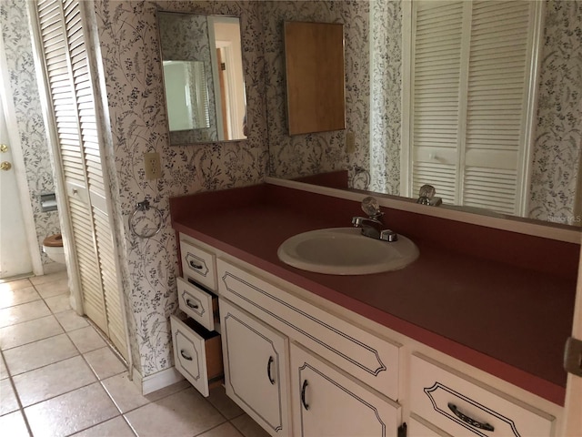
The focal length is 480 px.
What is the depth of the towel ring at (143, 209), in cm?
205.9
